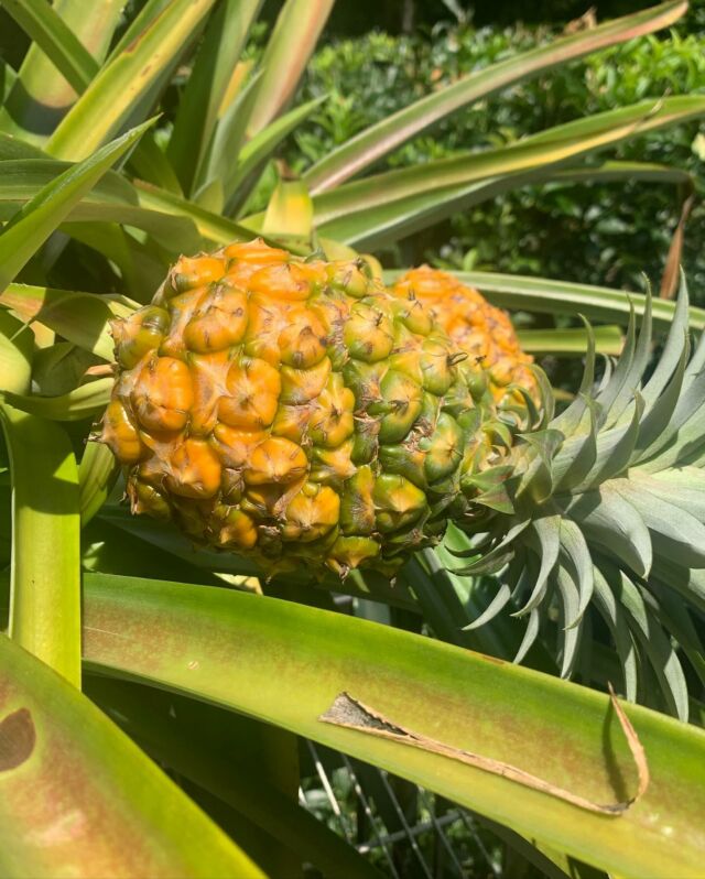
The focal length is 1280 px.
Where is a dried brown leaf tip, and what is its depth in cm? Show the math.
Pixel: (513, 773)
Opposite edges: (318, 717), (646, 783)
Span in pixels = sqrt((646 - 318)^2 + (783 - 717)^2) = 335 px
Physical span ≈ 10.2 cm
Distance = focal length * physical span / span in pixels = 1280 * 10.2 / 335 = 39.0 cm
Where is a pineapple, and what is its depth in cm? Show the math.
Pixel: (306, 412)
Opposite edges: (118, 369), (505, 455)
Span in pixels = sqrt((505 - 118)^2 + (455 - 369)^2) = 396 px
Physical span ≈ 13.9 cm
Distance = focal length * physical span / span in pixels = 1280 * 13.9 / 396 = 44.9 cm
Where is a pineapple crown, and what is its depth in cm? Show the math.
Pixel: (608, 511)
Opposite edges: (568, 673), (648, 296)
Span in pixels = sqrt((648 - 568)^2 + (673 - 296)^2) = 385 px
Physical span ≈ 13.9 cm
Distance = focal length * physical span / span in pixels = 1280 * 13.9 / 385 = 46.2 cm
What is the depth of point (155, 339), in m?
0.443
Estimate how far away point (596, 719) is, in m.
0.391
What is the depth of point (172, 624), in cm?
43.6
